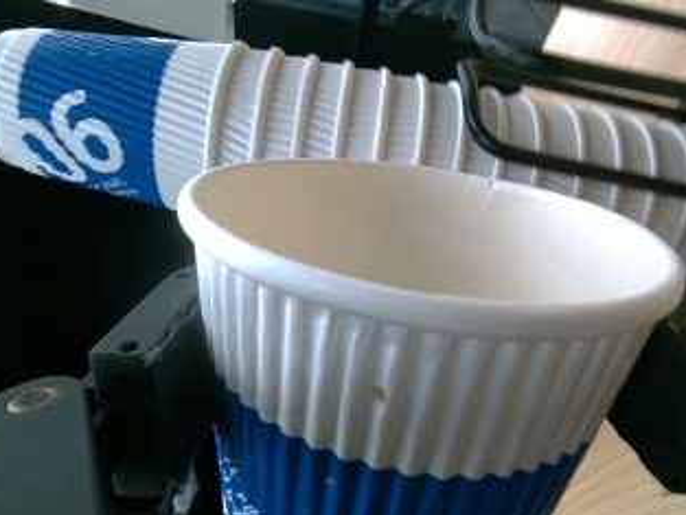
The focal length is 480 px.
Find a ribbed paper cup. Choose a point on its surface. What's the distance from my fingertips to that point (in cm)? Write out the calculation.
Where the fingertips would meet: pixel (399, 290), depth ≈ 11.2 cm
Ribbed paper cup: pixel (437, 303), depth ≈ 4.7 cm
Ahead = object depth - fingertip depth = 4.7 - 11.2 = -6.5 cm
Right of the fingertips ≈ -0.1 cm
Down from the fingertips ≈ -0.3 cm
Distance = √(ahead² + right² + down²) = √((-6.5)² + (-0.1)² + (-0.3)²) = 6.5 cm
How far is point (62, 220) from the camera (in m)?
1.31
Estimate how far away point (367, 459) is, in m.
0.06
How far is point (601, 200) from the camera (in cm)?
18.9
